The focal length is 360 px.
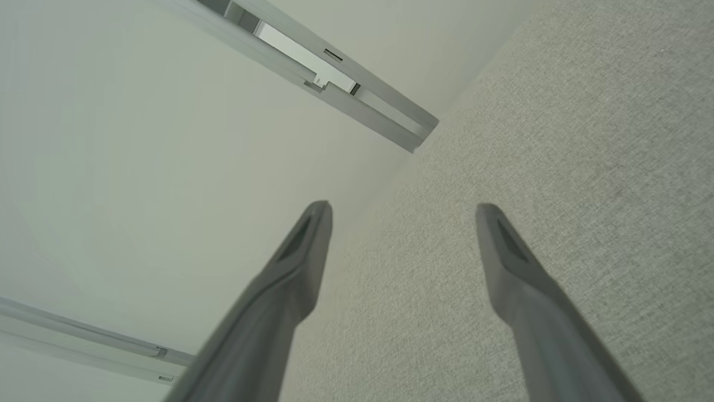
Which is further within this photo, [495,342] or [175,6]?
[175,6]

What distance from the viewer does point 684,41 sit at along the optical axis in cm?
17.4

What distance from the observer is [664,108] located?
0.556 ft

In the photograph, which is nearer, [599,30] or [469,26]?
[599,30]

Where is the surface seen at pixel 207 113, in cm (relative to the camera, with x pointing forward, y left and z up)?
(72.3, 28.6, 16.9)

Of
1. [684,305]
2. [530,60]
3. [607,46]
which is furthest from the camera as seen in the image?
[530,60]

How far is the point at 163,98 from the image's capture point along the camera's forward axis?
0.708 metres

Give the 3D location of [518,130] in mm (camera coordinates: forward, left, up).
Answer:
(264, -123, 53)

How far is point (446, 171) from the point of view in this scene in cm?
33.4

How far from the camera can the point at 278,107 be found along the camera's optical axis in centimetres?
71.1

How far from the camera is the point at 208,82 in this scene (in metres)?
0.687

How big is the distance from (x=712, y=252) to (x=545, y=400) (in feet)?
0.412

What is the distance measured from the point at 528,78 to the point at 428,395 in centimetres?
25.1

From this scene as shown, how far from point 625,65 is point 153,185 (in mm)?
868

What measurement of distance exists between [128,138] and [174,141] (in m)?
0.090

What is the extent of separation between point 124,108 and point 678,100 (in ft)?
2.737

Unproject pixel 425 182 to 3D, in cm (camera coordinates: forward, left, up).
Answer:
(36.3, -7.0, 1.9)

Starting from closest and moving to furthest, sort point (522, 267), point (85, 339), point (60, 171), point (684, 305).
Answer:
point (522, 267) → point (684, 305) → point (60, 171) → point (85, 339)

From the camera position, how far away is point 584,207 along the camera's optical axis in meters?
0.186

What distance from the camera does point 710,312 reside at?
4.84 inches

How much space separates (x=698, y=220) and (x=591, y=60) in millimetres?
142

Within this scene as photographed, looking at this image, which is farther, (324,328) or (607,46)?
(324,328)

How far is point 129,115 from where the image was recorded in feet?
2.395
